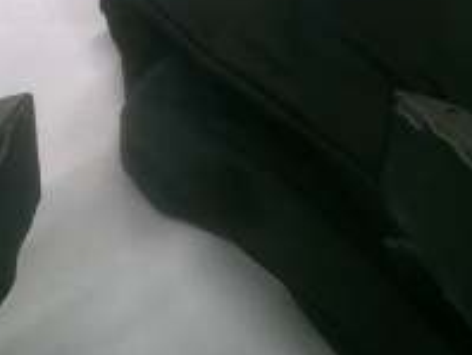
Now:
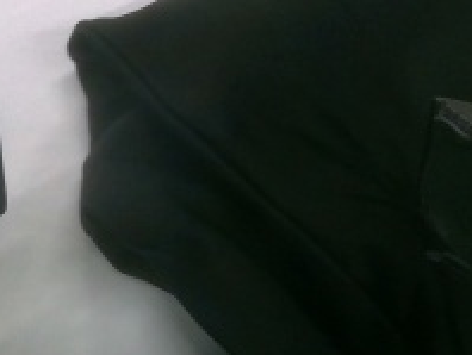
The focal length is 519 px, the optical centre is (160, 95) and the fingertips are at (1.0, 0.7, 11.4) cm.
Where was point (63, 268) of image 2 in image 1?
[106, 212]
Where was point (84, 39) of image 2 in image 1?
out of view
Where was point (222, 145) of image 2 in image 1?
[261, 82]
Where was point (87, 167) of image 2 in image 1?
[124, 117]
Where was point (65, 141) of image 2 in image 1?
[101, 94]
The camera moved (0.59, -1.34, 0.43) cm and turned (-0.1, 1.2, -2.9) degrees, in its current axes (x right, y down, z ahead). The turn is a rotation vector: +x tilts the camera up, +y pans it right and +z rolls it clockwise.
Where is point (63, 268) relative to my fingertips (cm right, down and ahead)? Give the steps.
Same point in image 1: (106, 212)
Lens distortion: small
With the camera's turn undone = (106, 212) rotated by (0.1, -1.2, 2.9) degrees = (89, 208)
Shift in y = 208 - 268 = -60 px
Pixels from centre = 208 - 95 = 113 px
Depth = (focal length × move down - pixels from centre × move ahead) / shift = (519 × (-1.34) - 113 × 0.43) / (-60) = (-695.46 - 48.59) / (-60) = -744.05 / (-60) = 12.4 cm
Right of the camera = (x - centre x) × depth / focal length = (63 - 160) × 12.4 / 519 = -2.3 cm
Down from the camera = (y - centre y) × depth / focal length = (268 - 95) × 12.4 / 519 = 4.1 cm
From the fingertips = (right, down, depth) - fingertips = (-2.3, 4.1, 12.4) - (1.0, 0.7, 11.4) = (-3.3, 3.4, 1.0) cm
Would the fingertips close on that exact spot? no
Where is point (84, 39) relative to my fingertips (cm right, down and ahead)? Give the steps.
Same point in image 1: out of view, so can't triangulate
Depth ≈ 13.7 cm
Right of the camera = (x - centre x) × depth / focal length = (84 - 160) × 13.7 / 519 = -2.0 cm
Down from the camera = (y - centre y) × depth / focal length = (39 - 95) × 13.7 / 519 = -1.5 cm
From the fingertips = (right, down, depth) - fingertips = (-2.0, -1.5, 13.7) - (1.0, 0.7, 11.4) = (-3.0, -2.2, 2.3) cm
Would the fingertips close on that exact spot? no
